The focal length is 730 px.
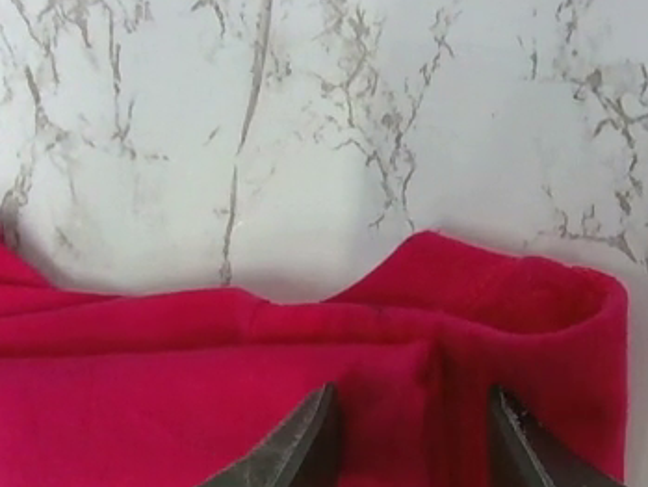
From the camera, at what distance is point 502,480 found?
11.5 centimetres

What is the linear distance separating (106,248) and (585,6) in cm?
13.4

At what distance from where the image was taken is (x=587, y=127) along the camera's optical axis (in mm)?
148

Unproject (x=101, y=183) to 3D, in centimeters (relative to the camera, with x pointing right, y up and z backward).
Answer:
(-5.8, 1.6, -20.4)

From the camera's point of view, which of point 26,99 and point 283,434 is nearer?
point 283,434

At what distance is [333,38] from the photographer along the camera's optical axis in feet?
0.573

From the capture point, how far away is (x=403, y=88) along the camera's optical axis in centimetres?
16.6

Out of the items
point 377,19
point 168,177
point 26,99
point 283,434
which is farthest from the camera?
point 26,99

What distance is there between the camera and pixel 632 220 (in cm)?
14.3

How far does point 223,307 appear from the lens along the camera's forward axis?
0.568ft

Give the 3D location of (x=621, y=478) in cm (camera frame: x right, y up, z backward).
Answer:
(5.9, -4.7, -13.5)

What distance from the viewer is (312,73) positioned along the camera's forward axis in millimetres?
177

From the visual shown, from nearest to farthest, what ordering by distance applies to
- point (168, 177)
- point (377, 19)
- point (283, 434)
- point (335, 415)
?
point (283, 434), point (335, 415), point (377, 19), point (168, 177)

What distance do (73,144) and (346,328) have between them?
101 mm

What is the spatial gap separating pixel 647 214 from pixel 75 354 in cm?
13.9

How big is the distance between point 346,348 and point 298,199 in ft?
0.147

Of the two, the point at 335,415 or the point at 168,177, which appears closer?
the point at 335,415

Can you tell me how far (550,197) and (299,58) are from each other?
69 mm

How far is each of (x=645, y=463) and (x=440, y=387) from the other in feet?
0.153

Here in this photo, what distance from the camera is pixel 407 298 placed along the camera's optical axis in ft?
0.514

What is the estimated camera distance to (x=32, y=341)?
19.6 cm

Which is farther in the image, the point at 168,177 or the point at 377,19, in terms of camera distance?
the point at 168,177

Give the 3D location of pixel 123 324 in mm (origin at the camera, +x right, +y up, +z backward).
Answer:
(-49, -20, -185)
